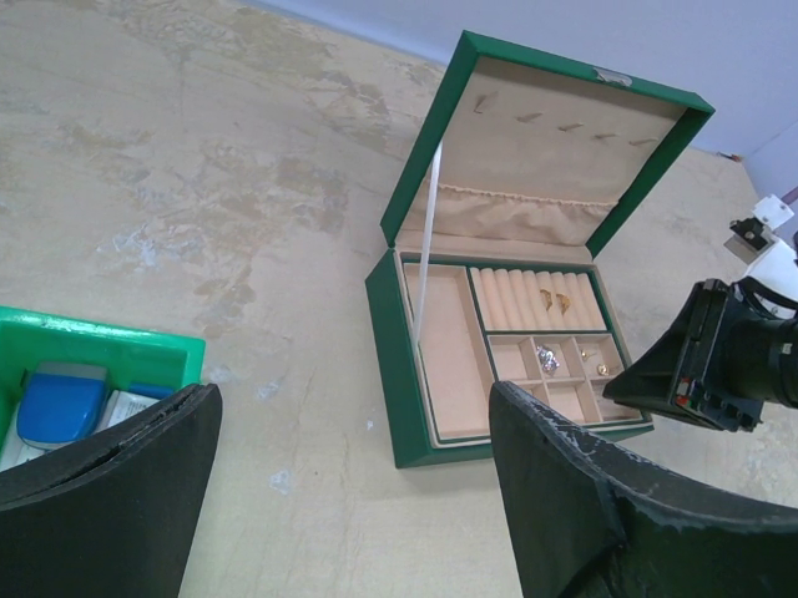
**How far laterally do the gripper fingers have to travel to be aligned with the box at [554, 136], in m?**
Close to 0.145 meters right.

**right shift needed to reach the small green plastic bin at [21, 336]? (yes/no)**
no

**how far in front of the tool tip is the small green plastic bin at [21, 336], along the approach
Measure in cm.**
11.2 centimeters.

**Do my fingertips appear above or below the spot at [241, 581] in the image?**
In the image, the fingertips are above the spot at [241, 581].

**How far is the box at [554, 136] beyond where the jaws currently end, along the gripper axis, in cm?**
It's 30.1 centimeters.

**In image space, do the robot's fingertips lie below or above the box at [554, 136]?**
The robot's fingertips appear below the box at [554, 136] in the image.

